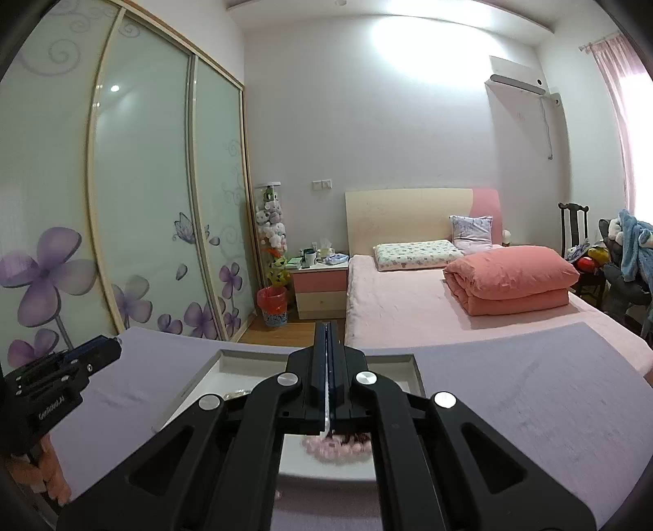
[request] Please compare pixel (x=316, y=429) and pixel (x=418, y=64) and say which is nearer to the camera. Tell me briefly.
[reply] Pixel (x=316, y=429) is nearer.
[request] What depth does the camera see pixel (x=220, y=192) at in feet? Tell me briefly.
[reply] 5.7 feet from the camera.
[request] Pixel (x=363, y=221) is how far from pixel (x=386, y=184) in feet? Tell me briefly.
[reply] Roughly 1.3 feet in a straight line.
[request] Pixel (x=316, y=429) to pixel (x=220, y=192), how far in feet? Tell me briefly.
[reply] Approximately 6.4 feet.
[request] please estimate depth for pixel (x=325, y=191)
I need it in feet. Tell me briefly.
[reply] Estimated at 7.1 feet.
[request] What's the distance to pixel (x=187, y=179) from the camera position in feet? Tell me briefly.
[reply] Approximately 4.5 feet.
